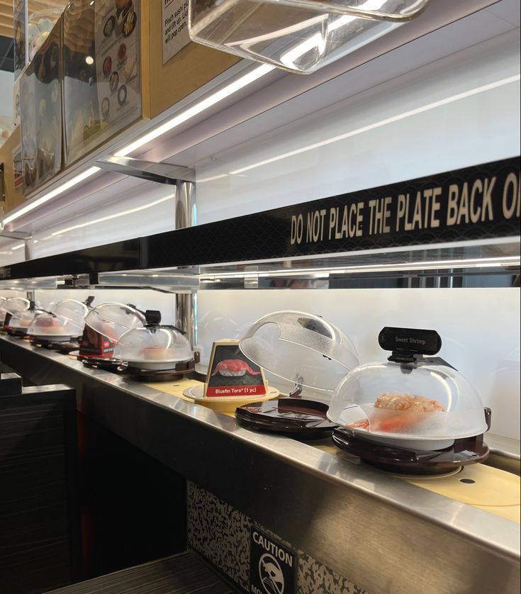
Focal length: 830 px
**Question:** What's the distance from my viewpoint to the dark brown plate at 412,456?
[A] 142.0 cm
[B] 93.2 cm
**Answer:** [B]

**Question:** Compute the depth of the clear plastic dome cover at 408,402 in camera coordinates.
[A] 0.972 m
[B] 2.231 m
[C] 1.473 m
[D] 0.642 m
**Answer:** [A]

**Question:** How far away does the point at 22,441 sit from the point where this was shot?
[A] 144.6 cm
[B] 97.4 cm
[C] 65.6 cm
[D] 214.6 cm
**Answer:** [A]

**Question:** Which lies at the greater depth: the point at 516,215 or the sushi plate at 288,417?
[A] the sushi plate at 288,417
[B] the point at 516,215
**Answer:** [A]

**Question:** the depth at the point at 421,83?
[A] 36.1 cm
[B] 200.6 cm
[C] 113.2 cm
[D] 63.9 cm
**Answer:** [C]

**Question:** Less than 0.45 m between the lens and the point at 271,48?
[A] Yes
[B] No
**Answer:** [B]

